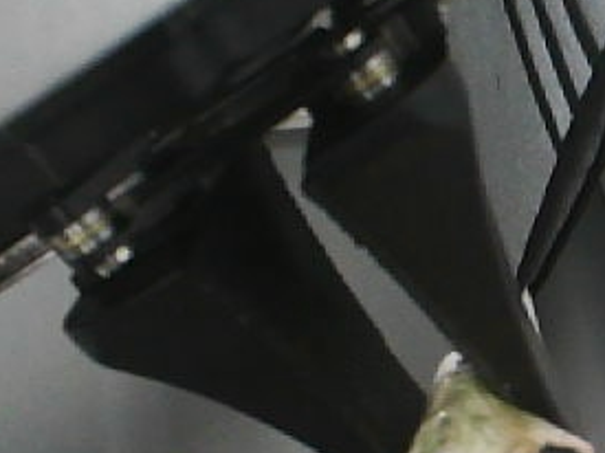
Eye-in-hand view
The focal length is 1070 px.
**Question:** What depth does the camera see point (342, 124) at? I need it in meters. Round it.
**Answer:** 0.13 meters.

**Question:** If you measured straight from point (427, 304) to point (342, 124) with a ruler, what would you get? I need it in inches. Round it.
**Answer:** 1 inch.

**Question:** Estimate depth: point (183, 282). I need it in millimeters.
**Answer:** 139 millimeters.

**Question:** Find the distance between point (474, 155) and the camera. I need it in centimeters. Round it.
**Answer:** 13 centimeters.

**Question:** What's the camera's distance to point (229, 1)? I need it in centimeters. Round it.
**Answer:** 12 centimeters.

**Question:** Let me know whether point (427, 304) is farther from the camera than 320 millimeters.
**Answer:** No.

